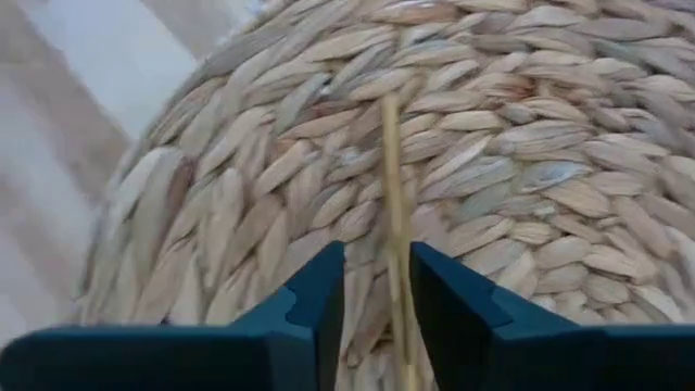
How far does the camera sit from point (507, 163), in metres? No need to be exact. Format: JSON
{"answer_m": 0.15}
If you stretched a string from point (391, 328) straight to point (77, 235), how long would it be, in metres? No need to be exact. Format: JSON
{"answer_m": 0.13}
How far away from the viewer does point (626, 246) sit, in metres? No need to be exact. Format: JSON
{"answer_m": 0.14}
